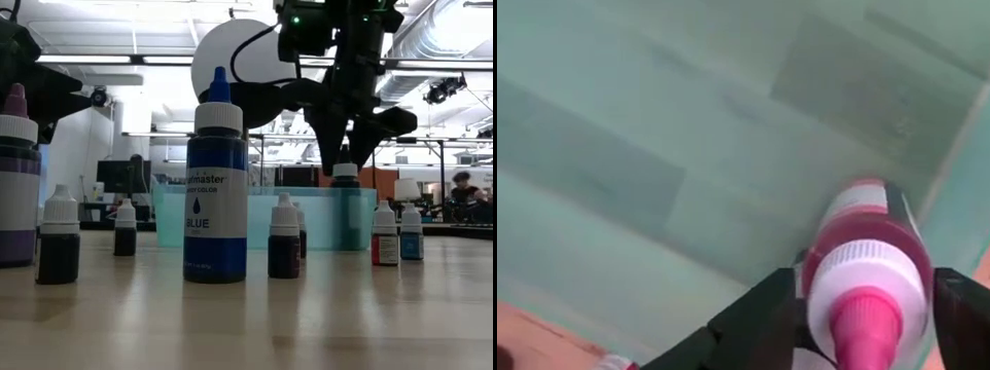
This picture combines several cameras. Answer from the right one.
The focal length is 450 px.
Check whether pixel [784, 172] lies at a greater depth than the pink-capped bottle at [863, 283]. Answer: yep
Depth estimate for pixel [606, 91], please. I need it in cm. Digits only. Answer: 21.3
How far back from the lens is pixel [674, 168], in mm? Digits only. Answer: 210
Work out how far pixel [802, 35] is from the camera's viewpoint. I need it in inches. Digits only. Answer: 7.7
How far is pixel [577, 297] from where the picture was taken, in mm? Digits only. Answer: 233
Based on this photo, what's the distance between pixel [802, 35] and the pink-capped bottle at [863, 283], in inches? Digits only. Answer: 5.1
